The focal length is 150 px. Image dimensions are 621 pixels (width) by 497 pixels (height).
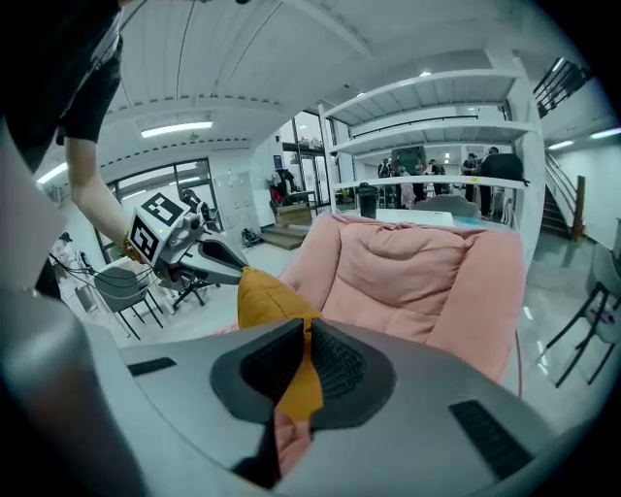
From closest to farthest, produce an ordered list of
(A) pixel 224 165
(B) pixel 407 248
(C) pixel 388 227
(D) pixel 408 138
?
(B) pixel 407 248, (C) pixel 388 227, (D) pixel 408 138, (A) pixel 224 165

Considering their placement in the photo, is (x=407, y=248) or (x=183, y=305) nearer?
(x=407, y=248)

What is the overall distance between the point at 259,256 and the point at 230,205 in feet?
6.050

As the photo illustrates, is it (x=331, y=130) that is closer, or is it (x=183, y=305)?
(x=183, y=305)

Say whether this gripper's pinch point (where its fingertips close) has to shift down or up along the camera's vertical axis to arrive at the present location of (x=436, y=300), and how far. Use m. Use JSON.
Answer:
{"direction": "down", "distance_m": 0.078}

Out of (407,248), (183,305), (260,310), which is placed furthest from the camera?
(183,305)

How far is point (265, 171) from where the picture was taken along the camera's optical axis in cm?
431.5

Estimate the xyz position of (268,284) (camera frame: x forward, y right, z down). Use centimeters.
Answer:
(18.4, -5.3, 5.0)

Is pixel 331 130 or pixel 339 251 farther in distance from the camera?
pixel 331 130

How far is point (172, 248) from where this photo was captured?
0.167 m

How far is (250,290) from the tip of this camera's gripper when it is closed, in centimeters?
10.5

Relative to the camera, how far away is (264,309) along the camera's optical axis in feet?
0.503

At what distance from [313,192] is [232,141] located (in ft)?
9.852

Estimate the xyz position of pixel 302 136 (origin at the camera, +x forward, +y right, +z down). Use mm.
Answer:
(4940, -274, -4288)

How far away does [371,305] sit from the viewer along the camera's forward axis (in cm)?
41.9

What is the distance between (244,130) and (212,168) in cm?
134.9

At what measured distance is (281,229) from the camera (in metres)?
3.702

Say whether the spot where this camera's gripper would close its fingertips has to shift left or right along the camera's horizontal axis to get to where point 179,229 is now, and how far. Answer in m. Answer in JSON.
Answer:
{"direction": "left", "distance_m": 0.194}

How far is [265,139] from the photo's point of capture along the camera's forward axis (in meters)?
3.448

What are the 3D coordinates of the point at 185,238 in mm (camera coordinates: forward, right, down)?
(187, -190, -12)

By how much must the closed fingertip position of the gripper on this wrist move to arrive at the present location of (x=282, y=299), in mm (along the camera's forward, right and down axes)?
(53, -23, 7)

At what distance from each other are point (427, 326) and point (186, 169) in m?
5.193

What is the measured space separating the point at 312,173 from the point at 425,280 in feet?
19.879

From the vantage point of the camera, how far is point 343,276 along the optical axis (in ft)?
1.629

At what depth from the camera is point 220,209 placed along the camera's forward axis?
340.1cm

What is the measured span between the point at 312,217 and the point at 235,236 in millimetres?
2217

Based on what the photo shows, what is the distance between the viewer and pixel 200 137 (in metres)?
2.652
